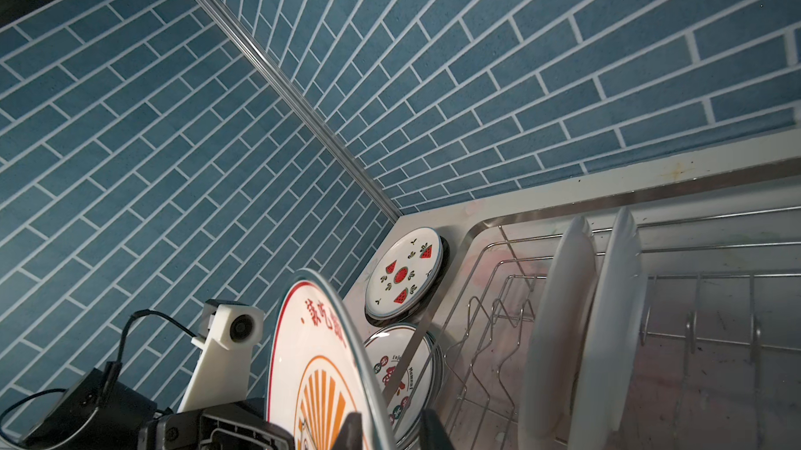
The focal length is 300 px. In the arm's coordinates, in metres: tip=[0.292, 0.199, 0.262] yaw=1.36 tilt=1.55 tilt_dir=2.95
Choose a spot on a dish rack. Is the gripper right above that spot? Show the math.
Dish rack: at (705, 443)
Spot straight below the gripper: below the picture
Offset right in the picture ≈ 0.103 m
Offset up in the picture ≈ 0.070 m
Picture right, in the arm's axes = (cos(yaw), sin(yaw)) = (cos(1.36), sin(1.36)) = (0.209, 0.978)
Picture up, in the arm's axes = (-sin(yaw), cos(yaw)) = (-0.978, 0.209)
Move = offset right × picture right + offset up × picture up = 0.103 × (0.209, 0.978) + 0.070 × (-0.978, 0.209) = (-0.047, 0.115) m
Target = tip + move = (0.292, 0.199) + (-0.047, 0.115) = (0.245, 0.314) m
Length of the move = √((-0.047)² + 0.115²) = 0.124 m
Lined up (within 0.02 m)? 0.124 ≥ 0.02, so no
